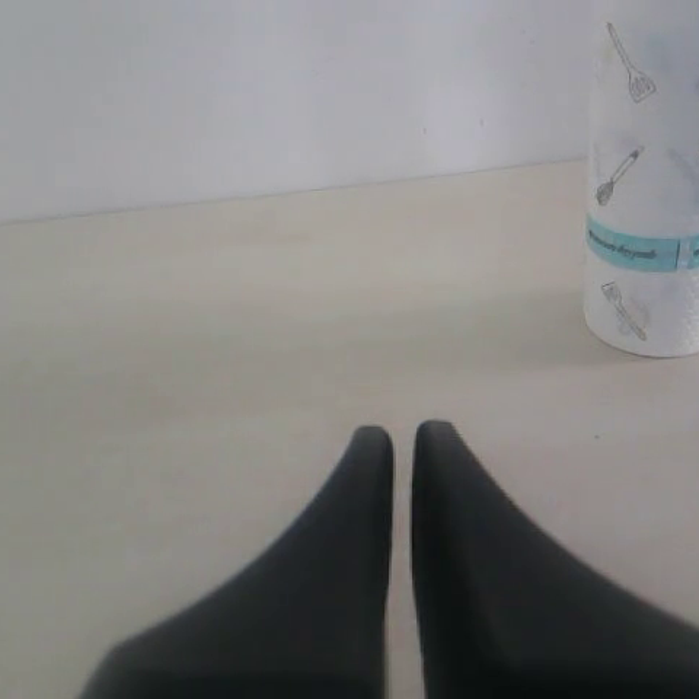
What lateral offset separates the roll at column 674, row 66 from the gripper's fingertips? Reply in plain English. Just about 4.9 inches right.
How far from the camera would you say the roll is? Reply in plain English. The depth is 13.2 inches.
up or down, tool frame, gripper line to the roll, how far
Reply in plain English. Around 2.5 inches up, I think.
